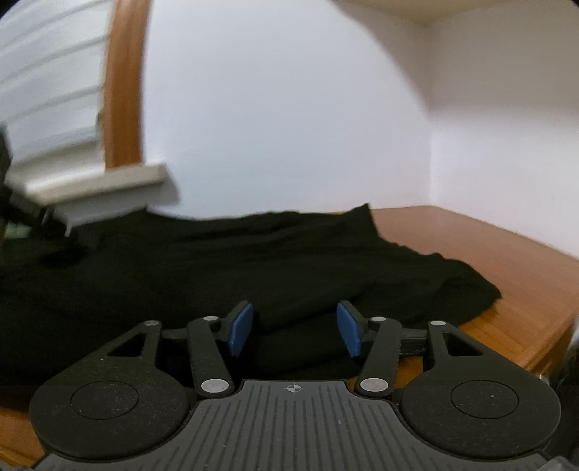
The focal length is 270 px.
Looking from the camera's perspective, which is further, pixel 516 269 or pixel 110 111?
pixel 110 111

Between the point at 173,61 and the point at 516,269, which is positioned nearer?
the point at 516,269

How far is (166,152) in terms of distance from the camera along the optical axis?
397 mm

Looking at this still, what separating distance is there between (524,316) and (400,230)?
0.242m

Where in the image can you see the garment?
(296,319)

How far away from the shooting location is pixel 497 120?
35.6 centimetres

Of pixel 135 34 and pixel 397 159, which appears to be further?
pixel 397 159

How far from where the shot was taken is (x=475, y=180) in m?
0.442

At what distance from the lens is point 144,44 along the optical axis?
1.058ft

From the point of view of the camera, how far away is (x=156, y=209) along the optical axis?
0.417m

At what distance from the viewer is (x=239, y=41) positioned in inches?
14.75

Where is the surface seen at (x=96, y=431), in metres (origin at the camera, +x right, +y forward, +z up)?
(-0.039, 0.033, -0.038)

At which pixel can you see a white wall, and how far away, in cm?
[289, 108], 43.7 cm

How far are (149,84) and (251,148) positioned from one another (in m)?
0.211

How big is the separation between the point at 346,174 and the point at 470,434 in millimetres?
499

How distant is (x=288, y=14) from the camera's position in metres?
0.380

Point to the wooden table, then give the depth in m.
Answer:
[507,260], 0.262 m

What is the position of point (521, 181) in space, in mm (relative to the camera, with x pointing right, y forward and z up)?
(381, 335, 96)

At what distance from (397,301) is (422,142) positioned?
50.9cm

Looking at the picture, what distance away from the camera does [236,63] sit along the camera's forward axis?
386 millimetres
